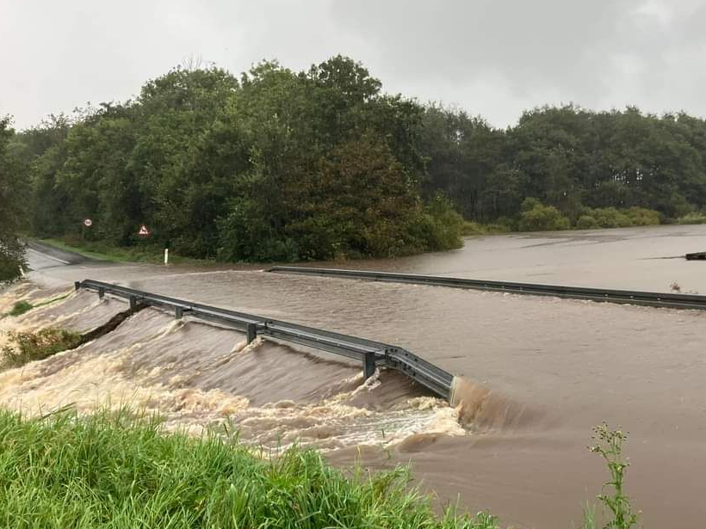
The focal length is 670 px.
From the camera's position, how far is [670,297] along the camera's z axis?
1318 cm

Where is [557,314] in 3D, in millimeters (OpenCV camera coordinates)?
(4207, 1026, 13440)

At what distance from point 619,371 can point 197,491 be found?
6.53 metres

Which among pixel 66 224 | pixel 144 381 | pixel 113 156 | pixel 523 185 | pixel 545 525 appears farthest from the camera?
pixel 523 185

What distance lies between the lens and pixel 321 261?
35.5 m

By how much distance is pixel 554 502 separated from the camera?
5.16 meters

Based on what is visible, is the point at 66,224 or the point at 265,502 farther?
the point at 66,224

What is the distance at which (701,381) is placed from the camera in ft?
26.2

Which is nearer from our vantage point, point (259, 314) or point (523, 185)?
point (259, 314)

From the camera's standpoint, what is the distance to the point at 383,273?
23.6m

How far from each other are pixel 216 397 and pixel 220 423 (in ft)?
5.14

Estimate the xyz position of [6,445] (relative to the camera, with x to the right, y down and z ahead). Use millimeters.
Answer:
(-2402, 1264, 4735)

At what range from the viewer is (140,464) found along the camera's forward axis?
4515mm

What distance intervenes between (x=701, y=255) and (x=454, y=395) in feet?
67.2

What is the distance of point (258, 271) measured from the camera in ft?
102

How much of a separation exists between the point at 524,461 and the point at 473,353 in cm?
444

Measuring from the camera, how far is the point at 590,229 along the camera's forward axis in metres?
67.3

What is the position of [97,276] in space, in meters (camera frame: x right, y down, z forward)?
(-11.64, 0.57, 31.16)

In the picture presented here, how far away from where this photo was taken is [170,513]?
3.85 m

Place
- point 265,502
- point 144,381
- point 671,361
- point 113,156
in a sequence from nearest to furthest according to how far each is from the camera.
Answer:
point 265,502
point 671,361
point 144,381
point 113,156

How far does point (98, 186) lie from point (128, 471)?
167ft

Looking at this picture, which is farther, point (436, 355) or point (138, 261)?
point (138, 261)

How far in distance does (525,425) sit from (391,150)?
33.4 m
